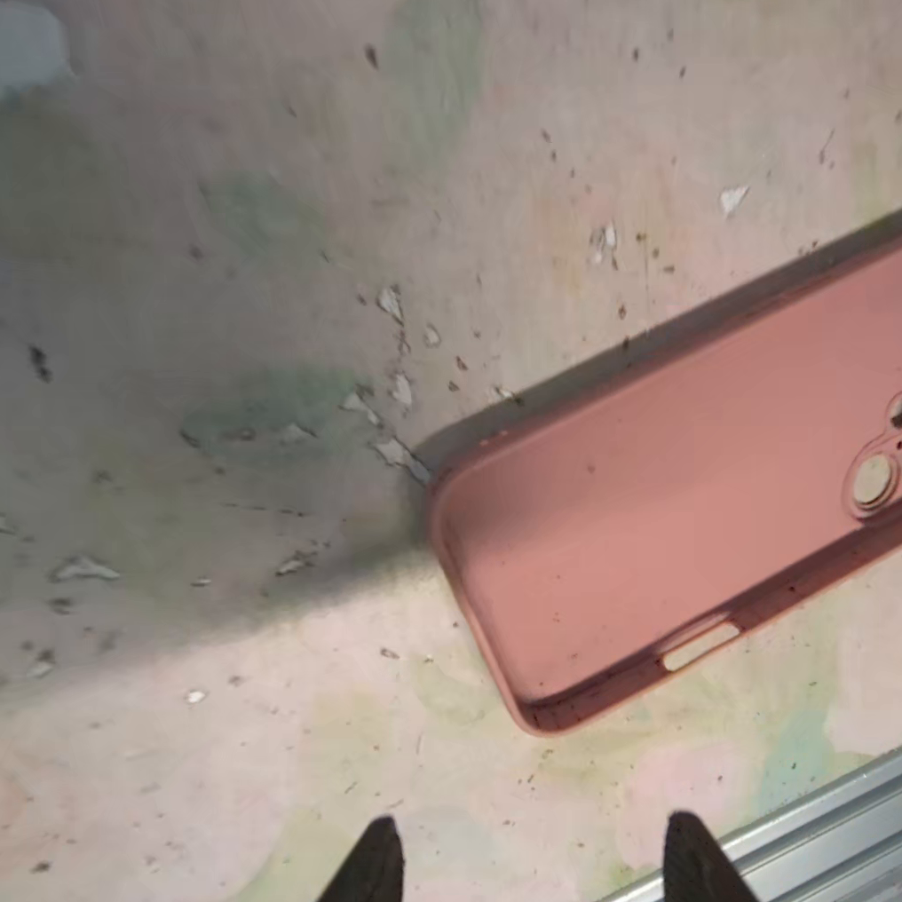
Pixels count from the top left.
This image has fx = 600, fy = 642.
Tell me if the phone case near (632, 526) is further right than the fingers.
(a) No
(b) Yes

b

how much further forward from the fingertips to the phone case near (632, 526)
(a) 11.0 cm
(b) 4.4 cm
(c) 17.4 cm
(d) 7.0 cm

d

